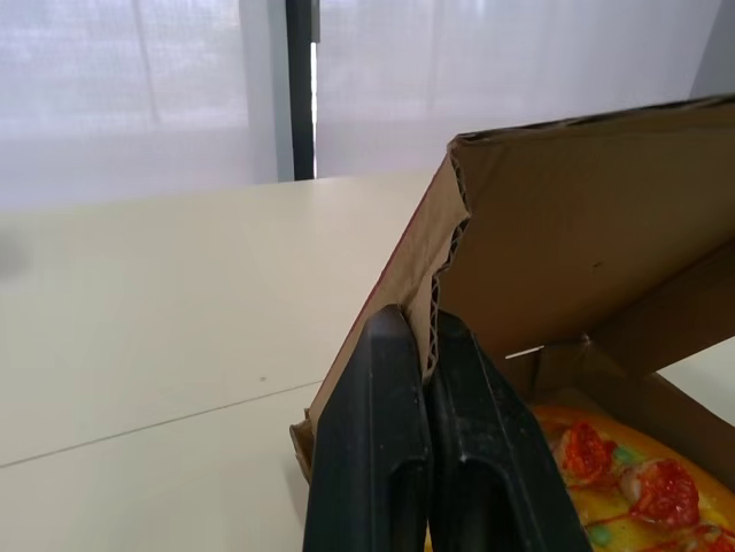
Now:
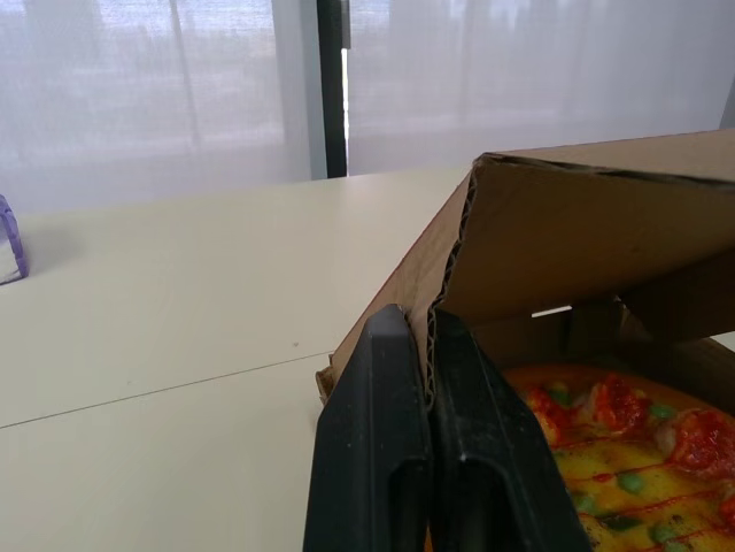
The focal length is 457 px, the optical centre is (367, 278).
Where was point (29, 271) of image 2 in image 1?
out of view
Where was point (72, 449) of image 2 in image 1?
[21, 510]
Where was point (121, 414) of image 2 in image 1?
[77, 465]
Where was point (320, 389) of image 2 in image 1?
[296, 445]
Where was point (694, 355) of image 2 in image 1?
[660, 398]
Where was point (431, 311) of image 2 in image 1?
on the gripper
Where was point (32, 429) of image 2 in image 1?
out of view
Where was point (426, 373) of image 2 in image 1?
on the gripper
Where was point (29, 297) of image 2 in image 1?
out of view
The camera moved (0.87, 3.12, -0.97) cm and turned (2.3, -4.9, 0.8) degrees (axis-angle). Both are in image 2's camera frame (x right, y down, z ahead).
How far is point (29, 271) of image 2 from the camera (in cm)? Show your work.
In image 1: out of view, so can't triangulate
Depth ≈ 40.6 cm
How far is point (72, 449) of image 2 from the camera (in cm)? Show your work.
In image 1: (21, 510)
Lens distortion: small
With the camera's turn undone = (21, 510) rotated by (-2.3, 4.9, -0.8) degrees = (76, 524)
Disparity in y = 524 − 449 = 75 px
Pixels from centre = 524 − 278 = 246 px
Depth = (focal length × move down − pixels from centre × move ahead) / disparity = (457 × 3.12 − 246 × (-0.97)) / 75 = (1425.84 − (-238.62)) / 75 = 1664.46 / 75 = 22.2 cm
